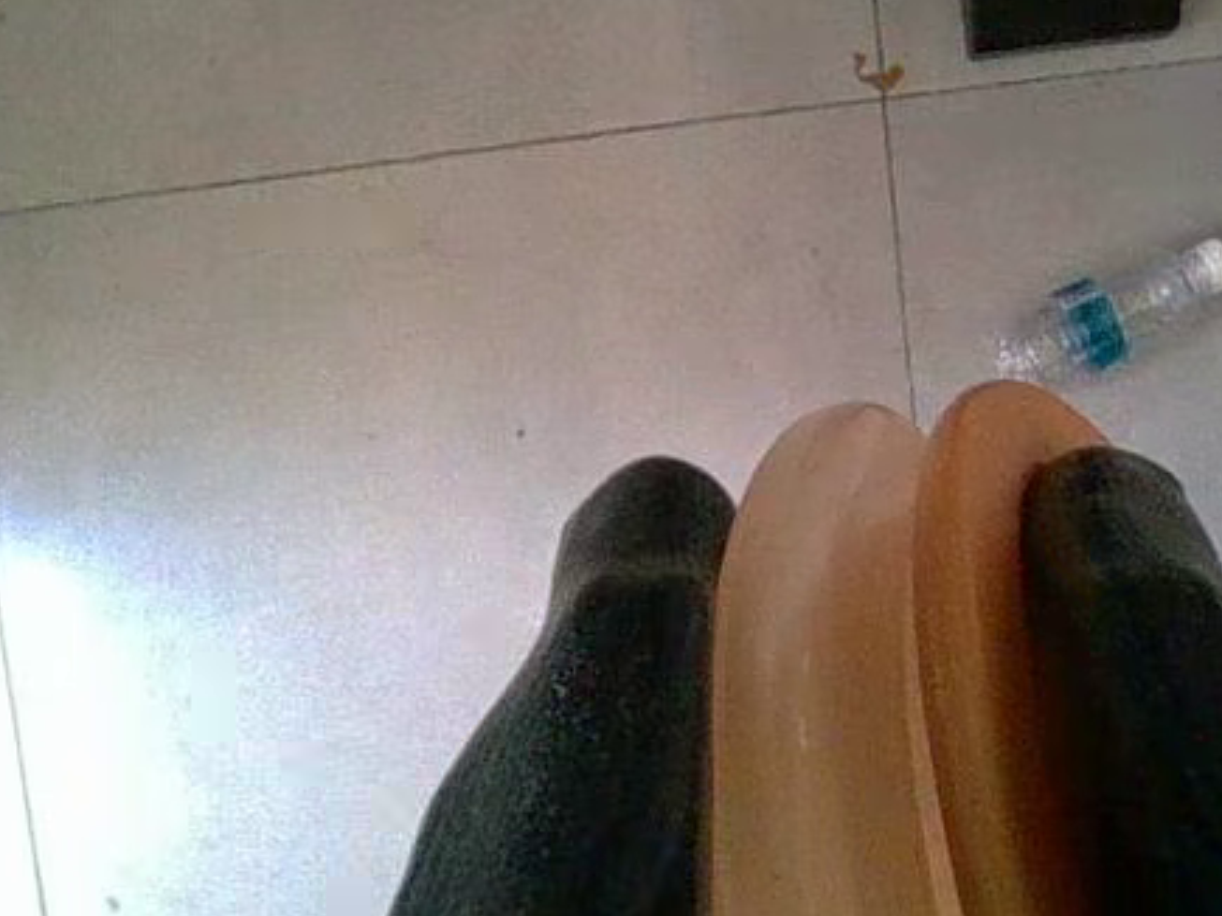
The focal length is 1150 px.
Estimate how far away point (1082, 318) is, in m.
0.616
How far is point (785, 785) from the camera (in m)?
0.071
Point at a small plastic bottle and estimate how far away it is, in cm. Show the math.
Location: (1091, 324)
Opposite edges: (1107, 282), (1130, 355)
Size in the image = sqrt((1130 - 1107)**2 + (355 - 282)**2) = 77 px
Real size ~ 4.1 cm
Depth = focal length * real size / size in the image = 1150 * 4.1 / 77 = 61.2 cm
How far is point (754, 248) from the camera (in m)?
0.645
